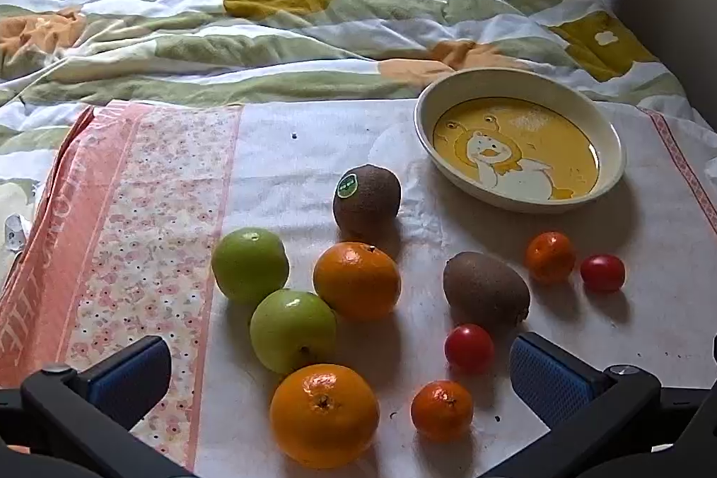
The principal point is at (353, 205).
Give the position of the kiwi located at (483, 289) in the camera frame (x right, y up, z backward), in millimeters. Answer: (93, -45, -334)
